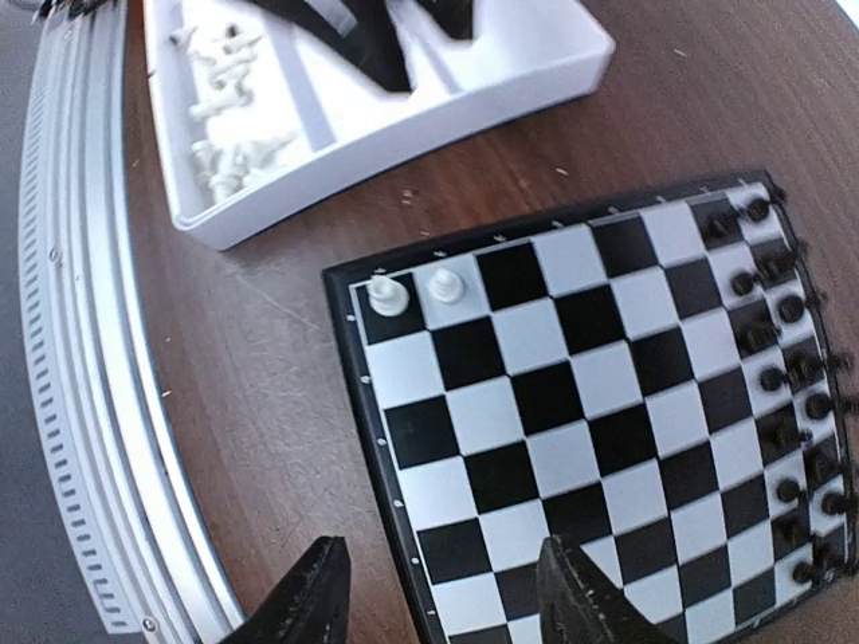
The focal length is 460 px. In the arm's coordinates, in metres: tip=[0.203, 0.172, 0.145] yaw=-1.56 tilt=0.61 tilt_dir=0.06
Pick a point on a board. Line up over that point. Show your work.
Board: pixel (591, 404)
Going straight down, the gripper lands at: (452, 480)
Offset right in the image ≈ 0.069 m
Offset up in the image ≈ 0.034 m
Image right, in the arm's axes = (cos(yaw), sin(yaw)) = (cos(-1.56), sin(-1.56)) = (0.011, -1.000)
Image up, in the arm's axes = (-sin(yaw), cos(yaw)) = (1.000, 0.011)
Move = offset right × image right + offset up × image up = 0.069 × (0.011, -1.000) + 0.034 × (1.000, 0.011) = (0.035, -0.069) m
New position = tip + move = (0.203, 0.172) + (0.035, -0.069) = (0.238, 0.103) m
Distance to move = √(0.035² + (-0.069)²) = 0.077 m
Lined up to begin with (within 0.02 m)? 0.077 ≥ 0.02, so no
